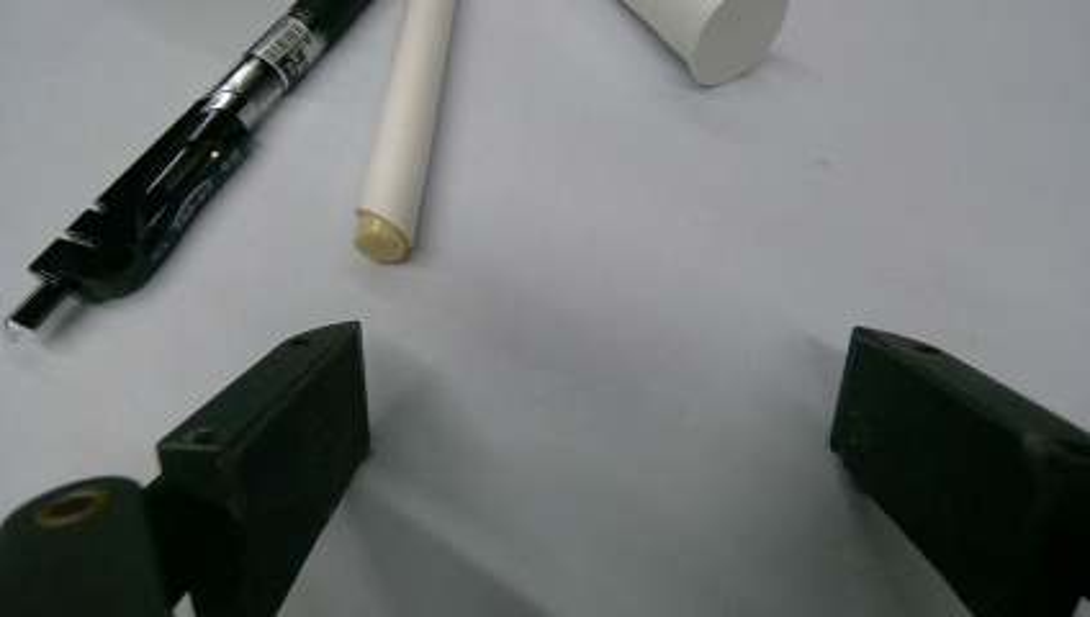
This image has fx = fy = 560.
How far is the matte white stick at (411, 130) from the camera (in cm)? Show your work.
Physical span ≈ 1.1 cm
Edges: (379, 124), (432, 134)
Span in pixels = sqrt((432 - 379)^2 + (134 - 124)^2) = 54 px
Distance = focal length * physical span / span in pixels = 560 * 1.1 / 54 = 11.4 cm
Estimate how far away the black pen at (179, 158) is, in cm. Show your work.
Physical span ≈ 1.5 cm
Edges: (161, 140), (211, 191)
Span in pixels = sqrt((211 - 161)^2 + (191 - 140)^2) = 71 px
Distance = focal length * physical span / span in pixels = 560 * 1.5 / 71 = 11.8 cm
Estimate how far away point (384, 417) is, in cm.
10.2
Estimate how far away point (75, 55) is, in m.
0.150
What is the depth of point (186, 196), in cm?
11.9
